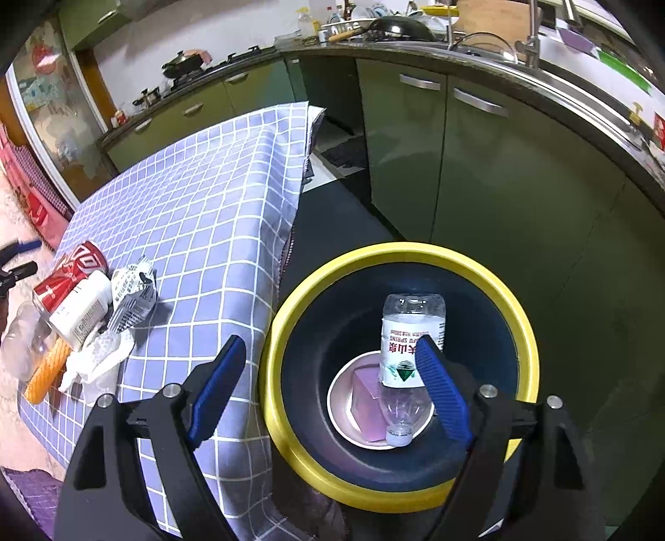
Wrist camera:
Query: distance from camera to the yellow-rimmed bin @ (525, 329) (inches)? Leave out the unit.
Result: 6.5
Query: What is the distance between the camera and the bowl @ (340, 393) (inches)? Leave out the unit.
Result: 11.8
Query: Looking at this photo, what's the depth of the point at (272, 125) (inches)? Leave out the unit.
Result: 14.2
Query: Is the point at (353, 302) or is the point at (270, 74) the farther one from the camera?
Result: point at (270, 74)
